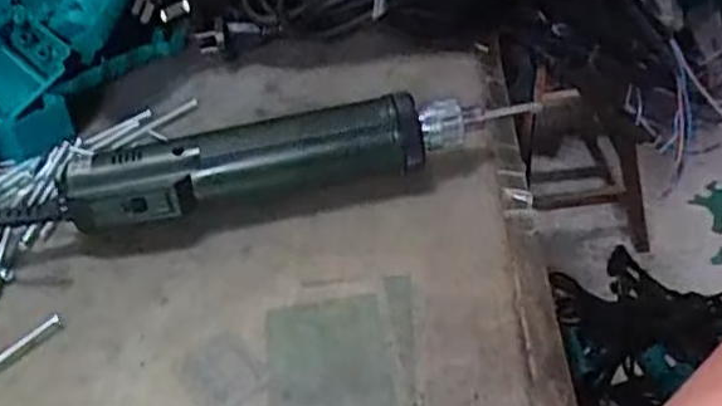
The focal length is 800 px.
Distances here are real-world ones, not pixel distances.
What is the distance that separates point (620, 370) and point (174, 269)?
1.01 meters

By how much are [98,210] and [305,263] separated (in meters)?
0.11

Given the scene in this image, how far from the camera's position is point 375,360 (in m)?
0.34

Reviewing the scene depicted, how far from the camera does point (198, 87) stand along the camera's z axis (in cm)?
52.9

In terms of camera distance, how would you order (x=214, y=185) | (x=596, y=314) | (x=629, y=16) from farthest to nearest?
(x=596, y=314), (x=629, y=16), (x=214, y=185)

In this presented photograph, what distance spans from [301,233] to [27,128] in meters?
0.18

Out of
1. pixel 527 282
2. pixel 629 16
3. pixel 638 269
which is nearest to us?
pixel 527 282

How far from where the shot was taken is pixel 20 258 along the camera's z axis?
409mm

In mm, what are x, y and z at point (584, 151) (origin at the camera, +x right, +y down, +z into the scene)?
(485, -112, 1741)

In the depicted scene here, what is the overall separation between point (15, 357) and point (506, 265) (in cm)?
22.5

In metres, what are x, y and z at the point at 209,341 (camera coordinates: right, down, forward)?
(-0.067, 0.061, 0.352)

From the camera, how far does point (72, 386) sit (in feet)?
1.12

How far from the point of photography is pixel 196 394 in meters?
0.33

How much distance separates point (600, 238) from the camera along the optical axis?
1.51m

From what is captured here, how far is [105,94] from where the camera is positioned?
1.687ft

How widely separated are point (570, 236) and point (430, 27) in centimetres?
108.8

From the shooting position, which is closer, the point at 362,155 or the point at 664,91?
the point at 362,155

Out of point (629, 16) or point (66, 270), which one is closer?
point (66, 270)

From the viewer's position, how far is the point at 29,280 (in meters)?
0.40

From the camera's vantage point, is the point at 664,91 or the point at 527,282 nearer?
the point at 527,282

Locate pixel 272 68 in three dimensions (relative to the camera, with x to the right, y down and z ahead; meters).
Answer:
(-0.059, -0.090, 0.535)

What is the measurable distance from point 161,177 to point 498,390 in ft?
0.64

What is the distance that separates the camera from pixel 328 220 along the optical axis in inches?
16.16
